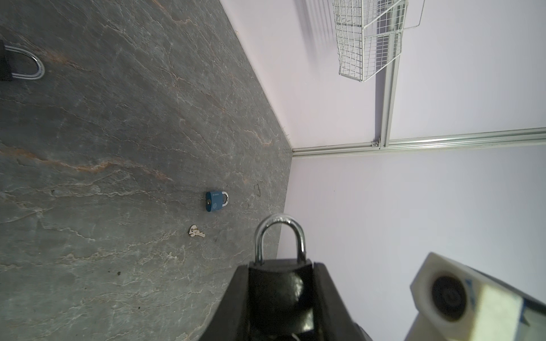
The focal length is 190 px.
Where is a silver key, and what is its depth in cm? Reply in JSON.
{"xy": [194, 231], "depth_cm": 35.8}
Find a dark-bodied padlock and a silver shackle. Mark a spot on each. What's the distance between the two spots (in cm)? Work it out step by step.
Dark-bodied padlock: at (279, 278), depth ≈ 8.4 cm
Silver shackle: at (277, 218), depth ≈ 11.9 cm
Offset across the image ≈ 1.7 cm
Depth offset = 11.9 - 8.4 = 3.5 cm
Straight-line distance = √(offset across the image² + depth offset²) = √(1.7² + 3.5²) = 3.9 cm
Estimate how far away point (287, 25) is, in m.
0.514
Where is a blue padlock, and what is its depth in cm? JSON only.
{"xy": [215, 197], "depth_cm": 39.6}
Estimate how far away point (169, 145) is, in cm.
32.3
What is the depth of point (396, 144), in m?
0.777
